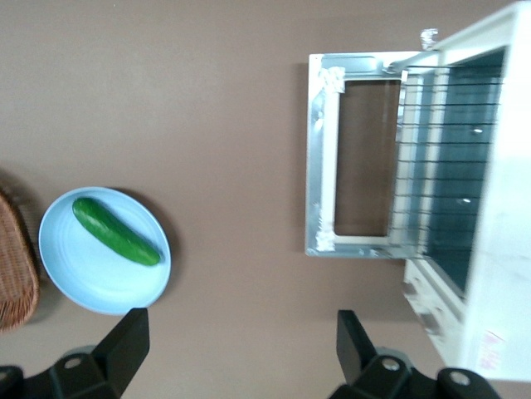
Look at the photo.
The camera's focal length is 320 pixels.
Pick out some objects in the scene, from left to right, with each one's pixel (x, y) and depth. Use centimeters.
- brown wicker basket: [19, 279], 57.1 cm
- light blue plate: [89, 273], 56.3 cm
- green cucumber: [99, 221], 50.2 cm

